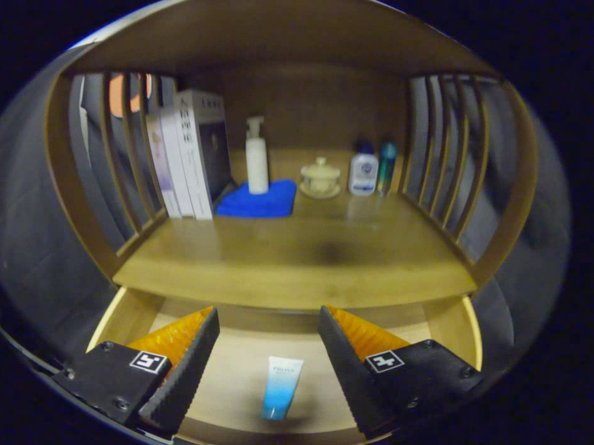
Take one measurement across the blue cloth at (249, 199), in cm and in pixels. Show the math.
True span ≈ 13.6 cm
Opposite edges: (222, 200), (293, 198)
Span in the image = √((293 - 222)² + (200 - 198)²) = 71 px
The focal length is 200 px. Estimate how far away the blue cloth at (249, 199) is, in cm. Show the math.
Distance from the camera = focal length · true span / span in the image = 200 · 13.6 / 71 = 38.3 cm
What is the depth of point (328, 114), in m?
0.368
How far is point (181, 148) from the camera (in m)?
0.295
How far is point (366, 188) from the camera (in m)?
0.408
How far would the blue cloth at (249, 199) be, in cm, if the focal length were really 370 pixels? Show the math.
Distance from the camera = focal length · true span / span in the image = 370 · 13.6 / 71 = 70.9 cm
